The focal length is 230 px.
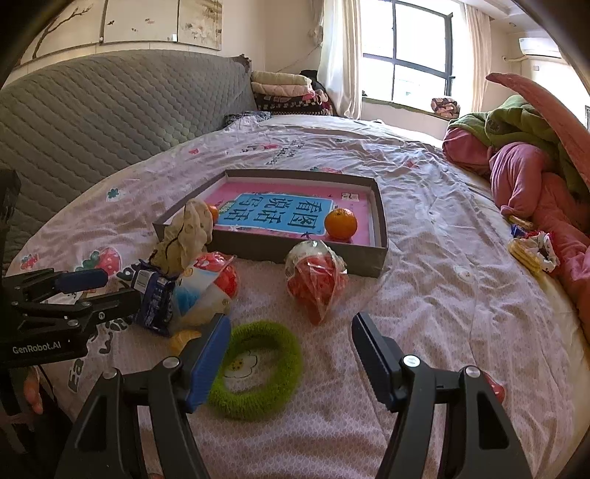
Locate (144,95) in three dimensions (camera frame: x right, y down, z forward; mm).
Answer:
(-640, -702, 627)

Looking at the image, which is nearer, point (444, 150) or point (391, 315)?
point (391, 315)

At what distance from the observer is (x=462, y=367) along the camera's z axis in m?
0.140

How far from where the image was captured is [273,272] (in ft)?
0.781

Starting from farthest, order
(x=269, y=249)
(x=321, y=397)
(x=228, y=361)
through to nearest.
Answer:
(x=269, y=249) → (x=228, y=361) → (x=321, y=397)

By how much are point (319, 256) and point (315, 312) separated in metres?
0.044

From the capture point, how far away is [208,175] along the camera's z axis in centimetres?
46.7

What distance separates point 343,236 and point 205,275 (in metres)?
0.167

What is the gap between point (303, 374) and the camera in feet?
0.501

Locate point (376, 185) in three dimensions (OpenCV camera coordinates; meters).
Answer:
(0.143, -0.124, 0.357)

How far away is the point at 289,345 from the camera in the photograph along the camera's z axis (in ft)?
0.502

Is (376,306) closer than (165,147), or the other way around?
(376,306)

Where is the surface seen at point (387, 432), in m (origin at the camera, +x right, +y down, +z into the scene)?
(0.065, 0.121, 0.112)

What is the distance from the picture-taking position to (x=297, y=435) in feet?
0.380

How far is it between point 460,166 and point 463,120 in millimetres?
265

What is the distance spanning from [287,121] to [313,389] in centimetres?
148.3

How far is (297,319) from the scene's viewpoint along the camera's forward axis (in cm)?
18.9

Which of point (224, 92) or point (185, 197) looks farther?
point (224, 92)

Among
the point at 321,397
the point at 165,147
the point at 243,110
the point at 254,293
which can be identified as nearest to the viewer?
the point at 321,397

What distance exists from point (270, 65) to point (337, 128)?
6.513ft

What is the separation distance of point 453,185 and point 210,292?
1.855 feet

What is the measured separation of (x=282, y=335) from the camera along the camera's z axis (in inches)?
6.26

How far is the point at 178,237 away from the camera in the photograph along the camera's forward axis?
0.199 m
